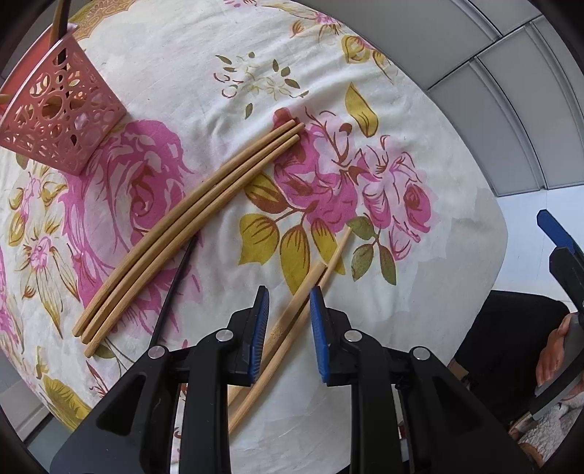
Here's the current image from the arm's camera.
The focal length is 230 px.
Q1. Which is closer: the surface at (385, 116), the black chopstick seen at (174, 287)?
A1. the black chopstick seen at (174, 287)

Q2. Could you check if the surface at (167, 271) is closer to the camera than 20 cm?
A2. yes

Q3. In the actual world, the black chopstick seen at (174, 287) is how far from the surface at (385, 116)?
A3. roughly 23.2 cm

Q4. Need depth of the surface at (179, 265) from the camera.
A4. roughly 13.9 cm

